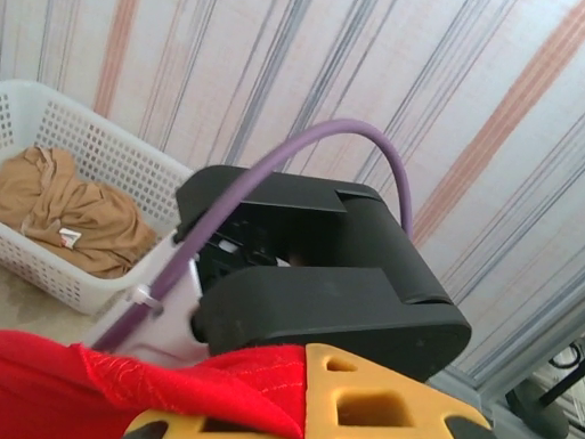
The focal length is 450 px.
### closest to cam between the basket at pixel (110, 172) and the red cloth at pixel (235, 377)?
the red cloth

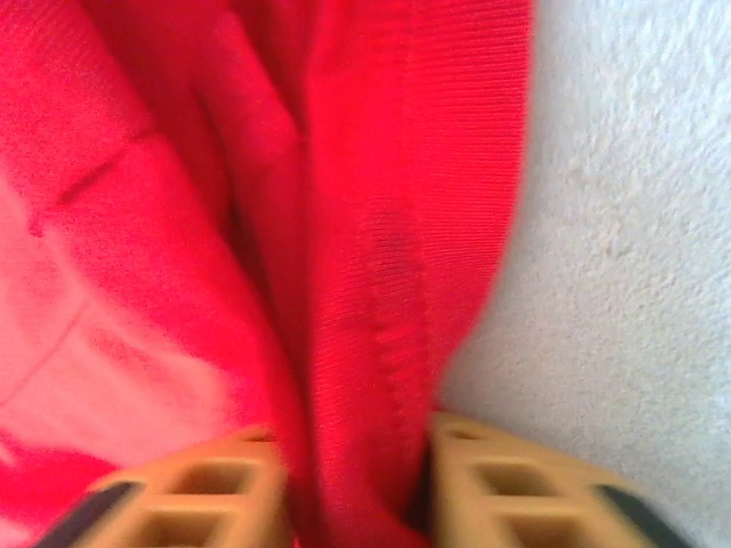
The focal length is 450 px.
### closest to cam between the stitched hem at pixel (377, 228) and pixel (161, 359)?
the stitched hem at pixel (377, 228)

